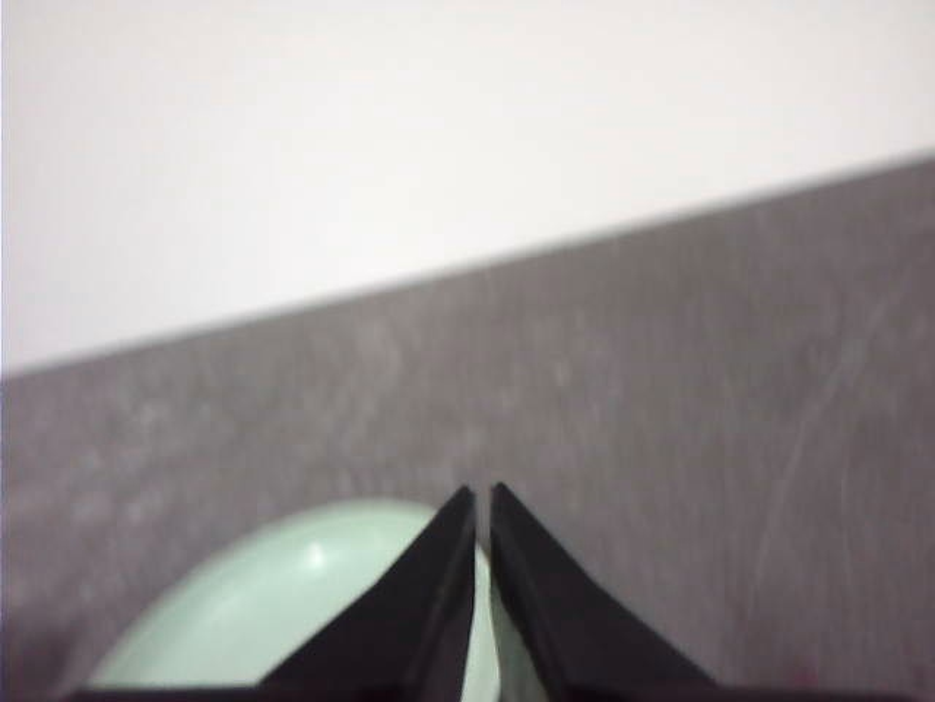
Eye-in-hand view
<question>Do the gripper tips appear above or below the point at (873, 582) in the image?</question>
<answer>Above.</answer>
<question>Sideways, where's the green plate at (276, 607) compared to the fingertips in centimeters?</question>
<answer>left 10.6</answer>
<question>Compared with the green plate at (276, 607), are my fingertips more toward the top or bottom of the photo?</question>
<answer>Top.</answer>
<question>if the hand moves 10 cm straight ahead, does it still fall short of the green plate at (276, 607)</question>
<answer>Yes.</answer>
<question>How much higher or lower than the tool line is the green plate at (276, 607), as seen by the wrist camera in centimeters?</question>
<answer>down 17.9</answer>
